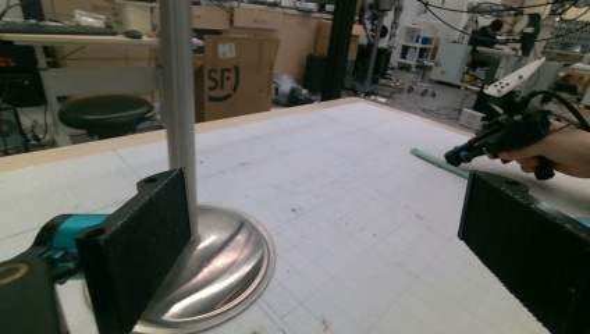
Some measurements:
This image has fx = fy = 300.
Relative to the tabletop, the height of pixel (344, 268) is 0.0 cm.
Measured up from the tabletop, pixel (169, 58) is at 16.2 cm.
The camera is 19.5 cm above the tabletop.
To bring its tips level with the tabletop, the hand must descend 13.8 cm.
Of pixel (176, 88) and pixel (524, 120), pixel (524, 120) is lower.
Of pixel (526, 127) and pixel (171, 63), pixel (526, 127) is lower.
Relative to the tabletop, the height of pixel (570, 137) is 9.1 cm.
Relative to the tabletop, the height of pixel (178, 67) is 15.7 cm.
